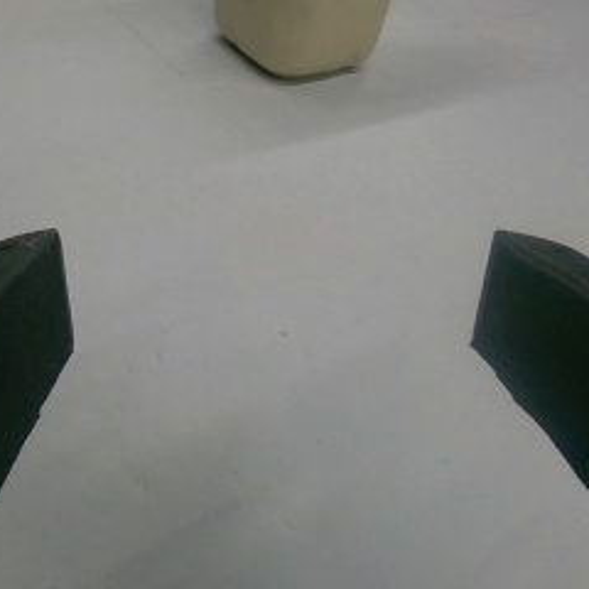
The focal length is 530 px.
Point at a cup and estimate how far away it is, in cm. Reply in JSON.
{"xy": [300, 35], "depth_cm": 27.7}
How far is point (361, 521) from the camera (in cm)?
14.2
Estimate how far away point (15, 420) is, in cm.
8.3
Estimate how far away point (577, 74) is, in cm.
37.9
